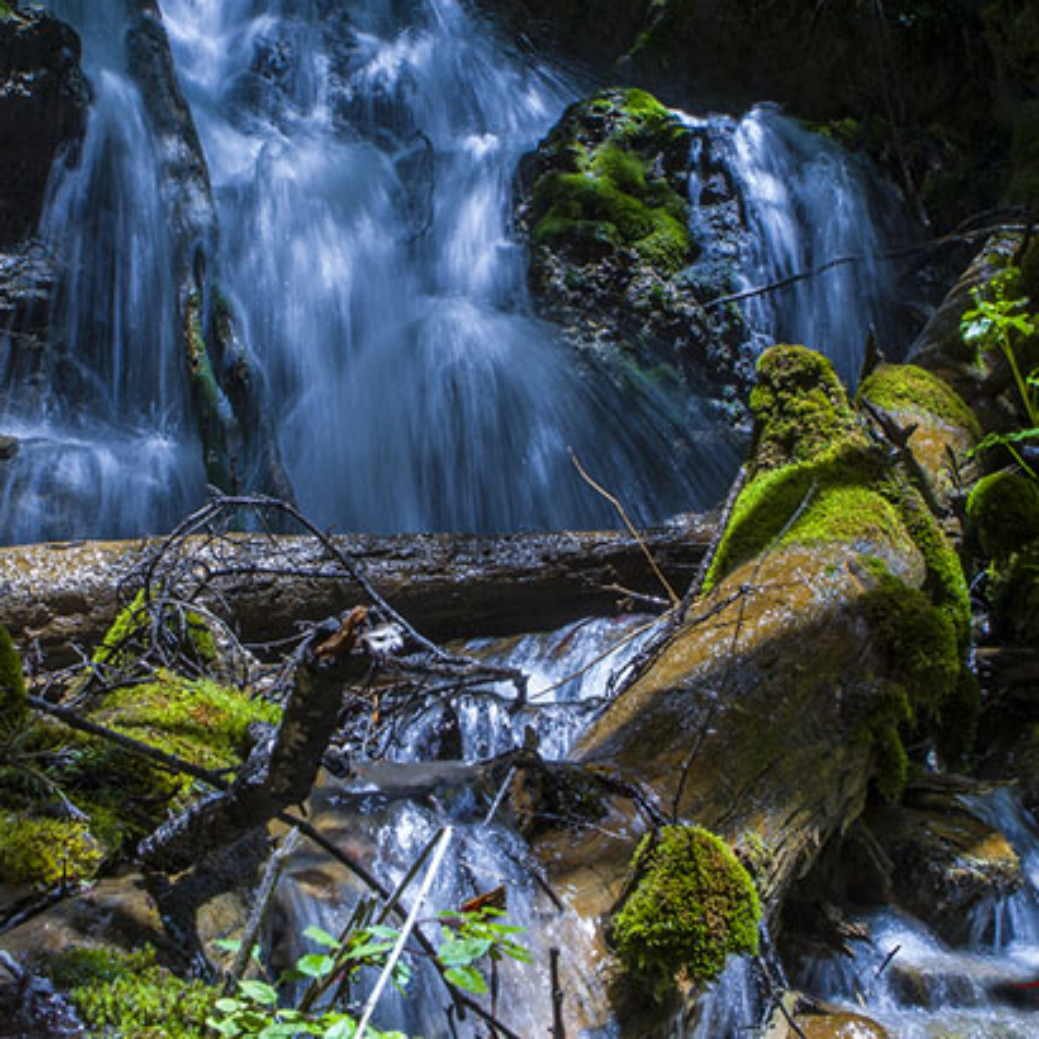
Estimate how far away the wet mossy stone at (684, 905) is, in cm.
218.2
